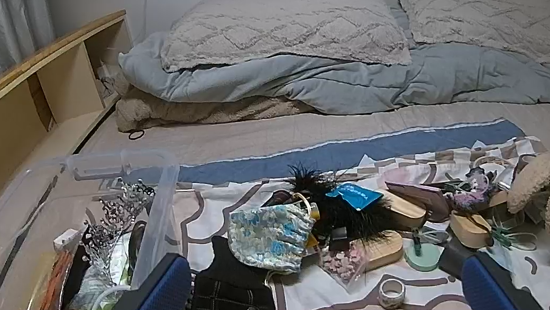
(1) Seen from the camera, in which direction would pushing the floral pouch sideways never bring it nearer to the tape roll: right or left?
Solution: Left.
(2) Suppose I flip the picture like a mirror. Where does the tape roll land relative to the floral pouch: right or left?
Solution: Left.
